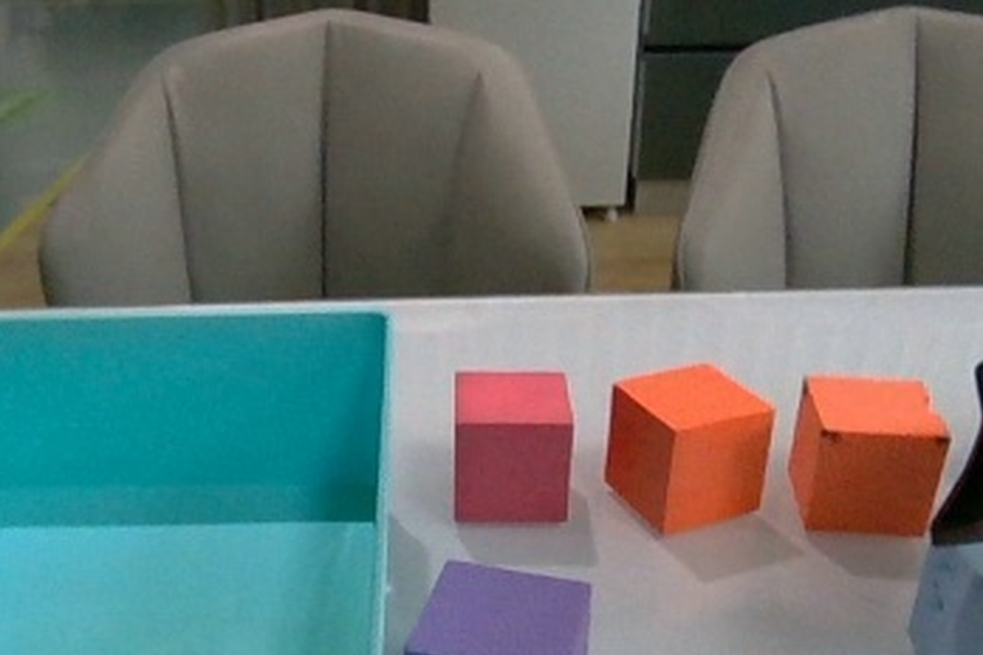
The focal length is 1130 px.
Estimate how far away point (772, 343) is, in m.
0.79
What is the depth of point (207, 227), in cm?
104.7
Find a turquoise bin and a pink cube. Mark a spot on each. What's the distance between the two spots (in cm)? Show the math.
Turquoise bin: pixel (100, 520), depth ≈ 59.7 cm
Pink cube: pixel (515, 416), depth ≈ 56.1 cm
Offset across the image ≈ 22.3 cm
Depth offset = 59.7 - 56.1 = 3.6 cm
Total distance = sqrt(offset across the image^2 + depth offset^2) = sqrt(22.3^2 + 3.6^2) = 22.6 cm
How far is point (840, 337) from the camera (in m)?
0.80
